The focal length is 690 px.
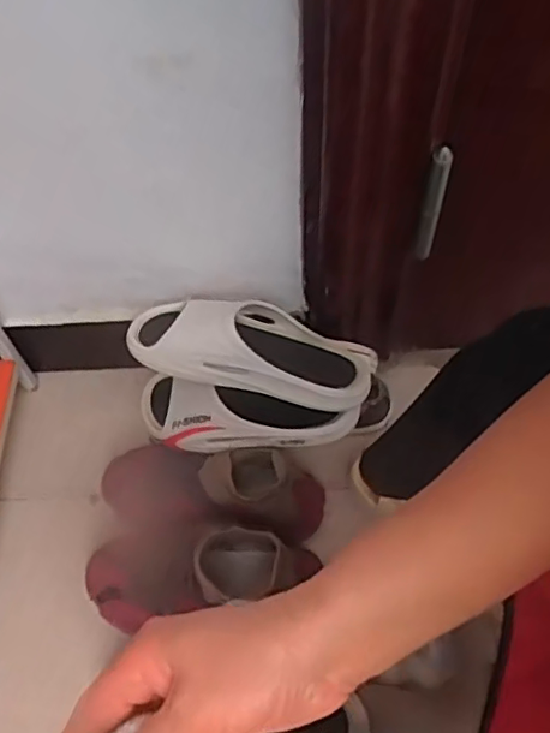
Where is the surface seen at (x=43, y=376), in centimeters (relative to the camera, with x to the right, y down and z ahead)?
(-32.1, 1.4, 94.7)

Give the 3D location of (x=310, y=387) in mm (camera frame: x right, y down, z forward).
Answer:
(37, 22, 717)

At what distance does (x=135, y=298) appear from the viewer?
2.710 ft

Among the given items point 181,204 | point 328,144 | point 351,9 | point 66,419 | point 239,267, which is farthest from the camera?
point 66,419

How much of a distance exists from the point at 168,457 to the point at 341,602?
1.792 ft

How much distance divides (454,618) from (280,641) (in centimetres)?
8.1

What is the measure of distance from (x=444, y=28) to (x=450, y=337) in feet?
1.44

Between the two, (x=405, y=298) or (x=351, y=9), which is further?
(x=405, y=298)

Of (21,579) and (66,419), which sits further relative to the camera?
(66,419)

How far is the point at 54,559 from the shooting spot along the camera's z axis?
82.1 centimetres

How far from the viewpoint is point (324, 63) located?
55.0cm

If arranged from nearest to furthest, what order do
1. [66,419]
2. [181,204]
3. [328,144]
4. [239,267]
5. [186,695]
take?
[186,695], [328,144], [181,204], [239,267], [66,419]

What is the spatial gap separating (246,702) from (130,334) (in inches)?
21.15

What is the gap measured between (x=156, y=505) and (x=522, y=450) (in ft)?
1.80

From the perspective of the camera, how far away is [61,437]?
35.60 inches

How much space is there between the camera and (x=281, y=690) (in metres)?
0.27

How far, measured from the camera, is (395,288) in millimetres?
846

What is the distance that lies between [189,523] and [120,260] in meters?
0.31

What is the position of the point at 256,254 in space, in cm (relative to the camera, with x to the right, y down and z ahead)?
(-2.1, -12.8, 78.0)

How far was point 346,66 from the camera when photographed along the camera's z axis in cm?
55.0

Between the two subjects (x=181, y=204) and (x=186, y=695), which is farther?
(x=181, y=204)

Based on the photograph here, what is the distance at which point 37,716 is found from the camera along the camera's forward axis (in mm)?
749

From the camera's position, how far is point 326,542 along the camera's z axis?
83.4cm
